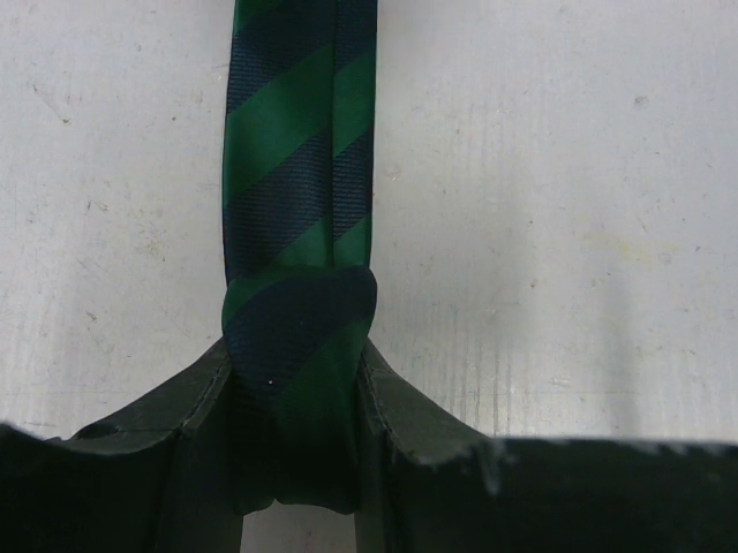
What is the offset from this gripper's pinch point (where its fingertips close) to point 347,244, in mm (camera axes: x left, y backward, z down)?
(-13, -8, -29)

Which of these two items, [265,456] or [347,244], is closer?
[265,456]

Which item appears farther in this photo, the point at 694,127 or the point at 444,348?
the point at 694,127

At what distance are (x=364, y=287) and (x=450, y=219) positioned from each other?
0.041 metres

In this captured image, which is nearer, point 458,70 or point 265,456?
point 265,456

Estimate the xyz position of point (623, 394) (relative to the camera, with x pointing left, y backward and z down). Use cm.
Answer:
(-7.5, -15.5, 3.5)

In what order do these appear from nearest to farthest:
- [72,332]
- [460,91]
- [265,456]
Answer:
[265,456]
[72,332]
[460,91]

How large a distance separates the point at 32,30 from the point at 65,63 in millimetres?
20

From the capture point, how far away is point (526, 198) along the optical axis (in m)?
0.166

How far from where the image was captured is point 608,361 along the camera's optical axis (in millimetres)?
157

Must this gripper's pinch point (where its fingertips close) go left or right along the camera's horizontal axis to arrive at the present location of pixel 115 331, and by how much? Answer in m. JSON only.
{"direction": "left", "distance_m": 0.059}

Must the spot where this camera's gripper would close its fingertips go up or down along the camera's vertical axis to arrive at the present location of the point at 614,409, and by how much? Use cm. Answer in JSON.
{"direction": "down", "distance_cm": 2.1}

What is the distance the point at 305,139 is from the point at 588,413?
0.393ft

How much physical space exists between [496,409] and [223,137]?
12.3 cm

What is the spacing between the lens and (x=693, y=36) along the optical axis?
18.2 cm

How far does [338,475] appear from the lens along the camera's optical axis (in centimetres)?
10.9

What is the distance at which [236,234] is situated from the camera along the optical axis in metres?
0.152

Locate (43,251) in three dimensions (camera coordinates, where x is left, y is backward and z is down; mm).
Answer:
(107, -154, -8)

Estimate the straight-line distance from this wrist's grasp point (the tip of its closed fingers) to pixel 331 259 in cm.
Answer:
2.6

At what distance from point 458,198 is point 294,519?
11.0 centimetres

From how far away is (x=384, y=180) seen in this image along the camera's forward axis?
0.165m

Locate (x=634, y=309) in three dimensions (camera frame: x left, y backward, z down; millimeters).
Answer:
(-81, -160, 10)

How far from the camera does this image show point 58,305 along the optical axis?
15.0cm

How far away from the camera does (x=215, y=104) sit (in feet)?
0.550

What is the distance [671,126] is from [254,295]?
5.85 inches

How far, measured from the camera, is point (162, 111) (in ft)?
0.545

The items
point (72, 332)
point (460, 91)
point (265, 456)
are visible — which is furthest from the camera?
point (460, 91)
